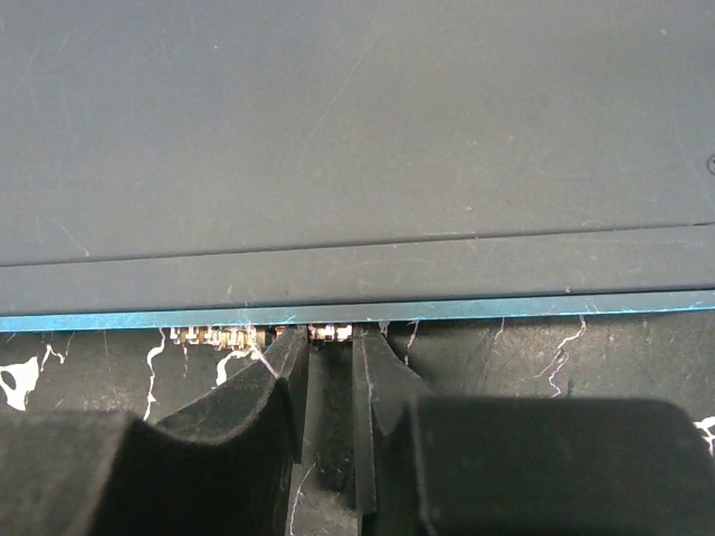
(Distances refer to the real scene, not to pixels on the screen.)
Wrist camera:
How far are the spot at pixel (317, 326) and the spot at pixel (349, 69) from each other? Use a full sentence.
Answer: Measured in 3D, the distance from the spot at pixel (317, 326) to the spot at pixel (349, 69) is 73mm.
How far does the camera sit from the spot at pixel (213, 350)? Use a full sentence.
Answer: The z-distance from the camera to the spot at pixel (213, 350) is 181mm.
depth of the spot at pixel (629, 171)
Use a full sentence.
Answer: The spot at pixel (629, 171) lies at roughly 122mm from the camera.
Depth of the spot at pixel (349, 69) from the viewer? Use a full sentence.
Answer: Relative to the camera, the spot at pixel (349, 69) sits at a depth of 138mm.
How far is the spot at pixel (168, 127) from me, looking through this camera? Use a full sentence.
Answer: The spot at pixel (168, 127) appears at a camera distance of 145mm.
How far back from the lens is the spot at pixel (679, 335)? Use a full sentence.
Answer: The spot at pixel (679, 335) lies at roughly 154mm from the camera.
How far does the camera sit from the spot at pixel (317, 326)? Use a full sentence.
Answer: By my estimate, the spot at pixel (317, 326) is 137mm from the camera.
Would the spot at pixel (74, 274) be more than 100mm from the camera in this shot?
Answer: yes
